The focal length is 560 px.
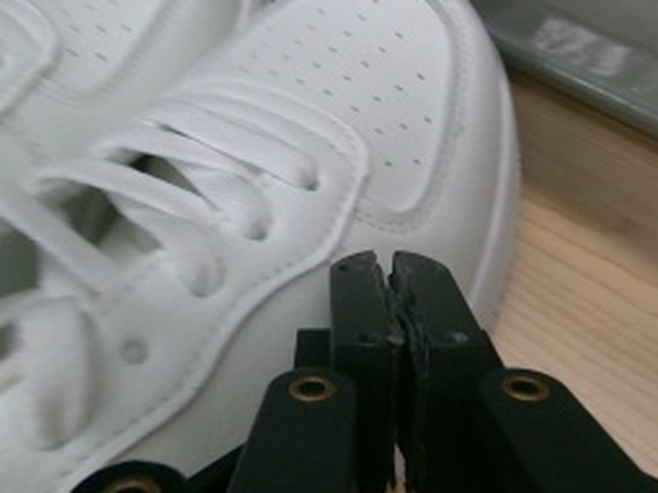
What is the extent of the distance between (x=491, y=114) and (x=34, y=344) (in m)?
0.122

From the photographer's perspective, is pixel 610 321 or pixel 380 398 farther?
pixel 610 321

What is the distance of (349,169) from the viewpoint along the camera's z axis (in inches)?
4.80

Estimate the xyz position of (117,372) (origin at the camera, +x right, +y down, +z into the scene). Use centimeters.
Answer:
(-3.2, 1.9, 8.5)

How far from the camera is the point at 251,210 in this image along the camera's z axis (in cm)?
9.9

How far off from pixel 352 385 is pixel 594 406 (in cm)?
10.5

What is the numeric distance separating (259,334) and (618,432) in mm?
106

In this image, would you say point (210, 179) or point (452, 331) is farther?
point (210, 179)

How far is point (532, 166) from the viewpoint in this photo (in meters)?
0.184

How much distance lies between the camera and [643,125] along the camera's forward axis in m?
0.179

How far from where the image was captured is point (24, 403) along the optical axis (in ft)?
0.258

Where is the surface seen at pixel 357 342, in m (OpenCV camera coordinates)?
(0.004, 0.013, 0.076)

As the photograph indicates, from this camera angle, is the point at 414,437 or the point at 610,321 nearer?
the point at 414,437

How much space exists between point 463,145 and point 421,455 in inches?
3.57

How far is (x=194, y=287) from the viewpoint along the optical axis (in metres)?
0.091

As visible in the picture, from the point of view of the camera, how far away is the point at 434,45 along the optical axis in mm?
155

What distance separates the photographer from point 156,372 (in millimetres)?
86

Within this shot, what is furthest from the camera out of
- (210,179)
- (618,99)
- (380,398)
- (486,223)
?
(618,99)

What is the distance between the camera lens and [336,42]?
0.157 meters

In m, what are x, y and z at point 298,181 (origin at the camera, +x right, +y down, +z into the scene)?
(-0.006, -0.012, 0.107)

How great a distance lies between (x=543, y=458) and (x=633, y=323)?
11.5cm

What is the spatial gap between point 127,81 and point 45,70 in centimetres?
2.2

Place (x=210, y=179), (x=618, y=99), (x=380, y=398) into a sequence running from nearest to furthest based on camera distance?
(x=380, y=398) → (x=210, y=179) → (x=618, y=99)
